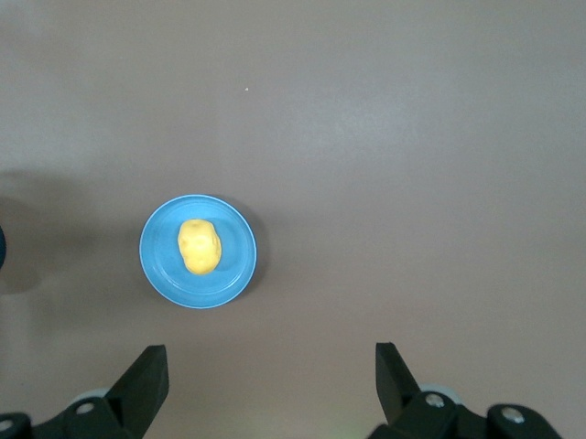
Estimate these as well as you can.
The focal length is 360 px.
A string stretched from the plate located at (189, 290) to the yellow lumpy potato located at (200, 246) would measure 4 inches.
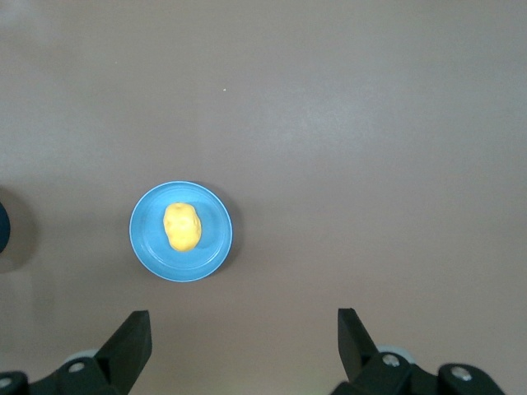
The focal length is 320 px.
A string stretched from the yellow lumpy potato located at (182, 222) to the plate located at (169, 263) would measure 4 inches.
